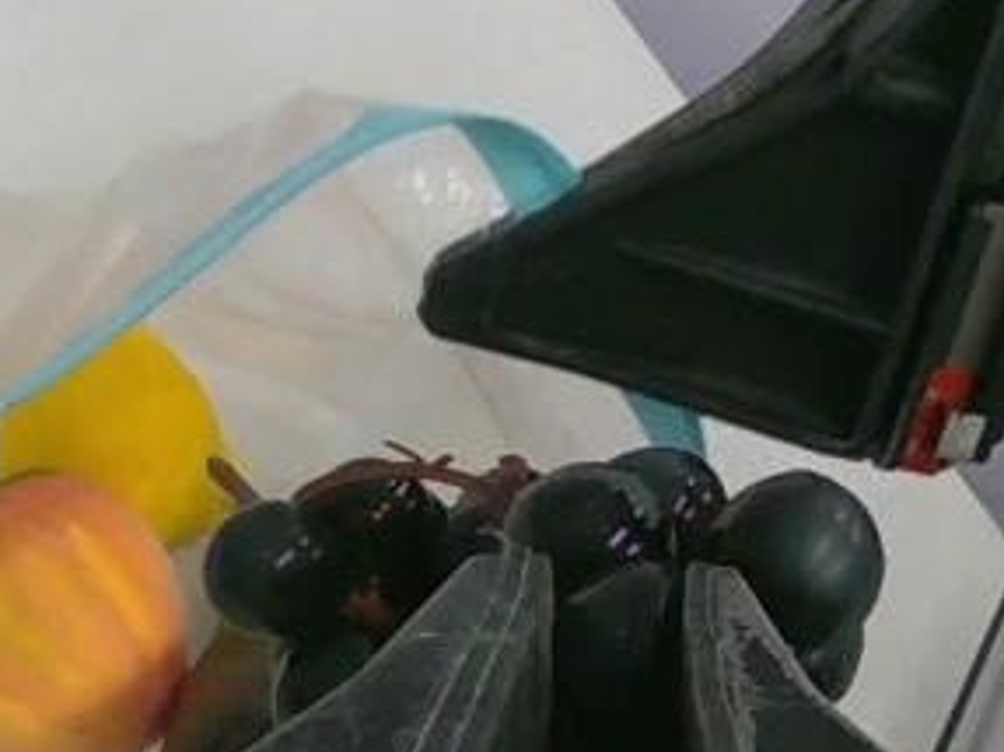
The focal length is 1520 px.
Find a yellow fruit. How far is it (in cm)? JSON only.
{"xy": [113, 428], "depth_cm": 39.7}
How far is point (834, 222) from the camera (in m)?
0.258
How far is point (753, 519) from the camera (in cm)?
16.3
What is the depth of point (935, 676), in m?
0.733
